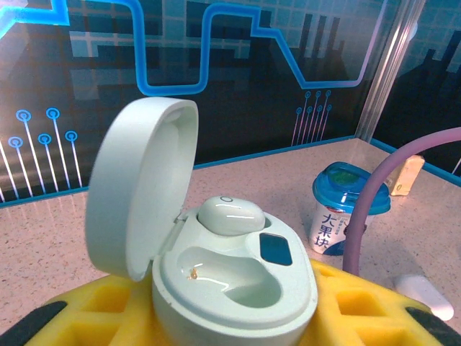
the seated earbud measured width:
1.2 cm
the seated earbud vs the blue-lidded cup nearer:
The seated earbud
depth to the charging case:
6.6 cm
